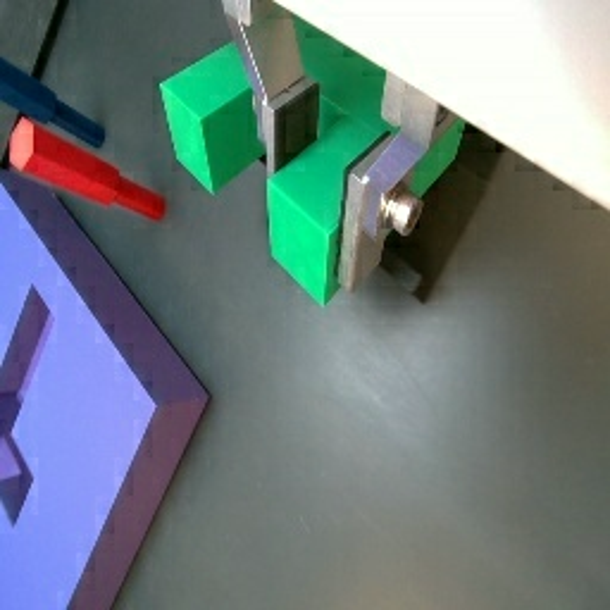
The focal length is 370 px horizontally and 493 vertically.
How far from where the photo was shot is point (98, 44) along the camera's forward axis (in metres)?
0.333

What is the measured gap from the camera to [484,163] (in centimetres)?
20.0

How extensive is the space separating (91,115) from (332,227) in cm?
29.8

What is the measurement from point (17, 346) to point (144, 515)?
0.136 metres

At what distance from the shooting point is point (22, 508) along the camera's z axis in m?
0.254

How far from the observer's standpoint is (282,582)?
233 mm

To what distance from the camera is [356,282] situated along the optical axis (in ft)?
0.459

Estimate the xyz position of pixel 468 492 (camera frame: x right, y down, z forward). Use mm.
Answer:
(89, 73, 194)

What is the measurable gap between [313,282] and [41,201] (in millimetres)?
278

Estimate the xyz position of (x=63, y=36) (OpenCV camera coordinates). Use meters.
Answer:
(-0.225, -0.195, 0.355)

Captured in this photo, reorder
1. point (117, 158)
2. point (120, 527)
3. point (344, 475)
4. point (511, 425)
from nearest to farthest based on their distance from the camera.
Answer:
point (511, 425) → point (344, 475) → point (120, 527) → point (117, 158)

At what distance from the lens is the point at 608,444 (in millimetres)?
172

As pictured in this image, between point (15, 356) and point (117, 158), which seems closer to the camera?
point (15, 356)

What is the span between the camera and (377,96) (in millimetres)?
177

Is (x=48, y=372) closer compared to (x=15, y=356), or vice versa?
(x=48, y=372)

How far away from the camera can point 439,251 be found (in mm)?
207

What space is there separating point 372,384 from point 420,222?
7.5cm

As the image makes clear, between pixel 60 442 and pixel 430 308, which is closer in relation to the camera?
pixel 430 308

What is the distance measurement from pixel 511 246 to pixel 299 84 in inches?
5.06

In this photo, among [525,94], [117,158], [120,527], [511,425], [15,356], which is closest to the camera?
[525,94]

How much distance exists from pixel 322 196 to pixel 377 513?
14.3cm

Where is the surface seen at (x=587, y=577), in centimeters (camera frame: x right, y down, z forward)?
(13.5, 9.4, 17.2)

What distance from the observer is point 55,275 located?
0.254 meters
